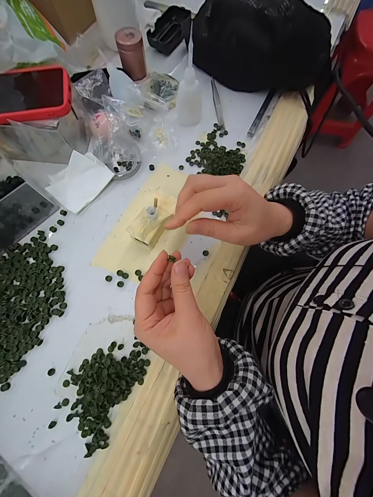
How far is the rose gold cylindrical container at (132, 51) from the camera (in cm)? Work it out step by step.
Edges: (126, 27), (139, 80)
Actual size across the view ≈ 9.9 cm
Size in the image = sqrt((139 - 126)^2 + (80 - 27)^2) = 55 px
Focal length ≈ 190 px
Depth = focal length * actual size / size in the image = 190 * 9.9 / 55 = 34.2 cm
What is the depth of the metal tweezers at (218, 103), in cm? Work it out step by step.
Edges: (211, 77), (223, 130)
Actual size across the view ≈ 10.2 cm
Size in the image = sqrt((223 - 211)^2 + (130 - 77)^2) = 54 px
Depth = focal length * actual size / size in the image = 190 * 10.2 / 54 = 35.9 cm
